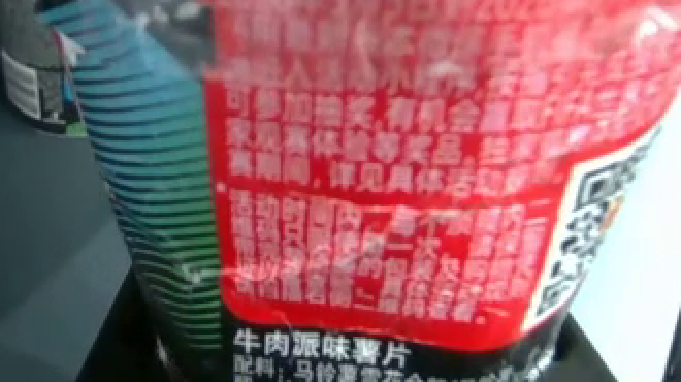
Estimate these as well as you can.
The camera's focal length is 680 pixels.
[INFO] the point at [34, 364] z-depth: 247 mm.
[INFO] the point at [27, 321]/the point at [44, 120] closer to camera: The point at [27, 321].
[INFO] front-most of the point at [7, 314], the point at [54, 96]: The point at [7, 314].
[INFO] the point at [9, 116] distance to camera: 329 mm.
